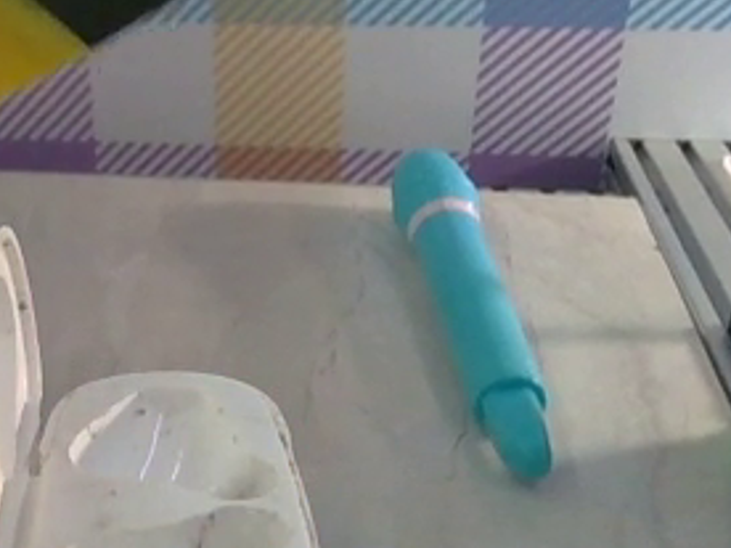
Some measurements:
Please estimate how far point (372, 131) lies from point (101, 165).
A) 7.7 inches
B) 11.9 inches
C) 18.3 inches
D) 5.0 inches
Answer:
A
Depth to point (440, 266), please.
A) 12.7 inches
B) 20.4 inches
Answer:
B
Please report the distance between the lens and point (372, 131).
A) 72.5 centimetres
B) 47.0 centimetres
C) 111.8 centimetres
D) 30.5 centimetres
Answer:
A
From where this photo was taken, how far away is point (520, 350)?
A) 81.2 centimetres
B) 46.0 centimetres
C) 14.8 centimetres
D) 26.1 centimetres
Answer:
B
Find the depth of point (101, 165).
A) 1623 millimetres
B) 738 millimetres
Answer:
B
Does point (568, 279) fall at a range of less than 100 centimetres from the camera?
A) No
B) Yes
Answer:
B
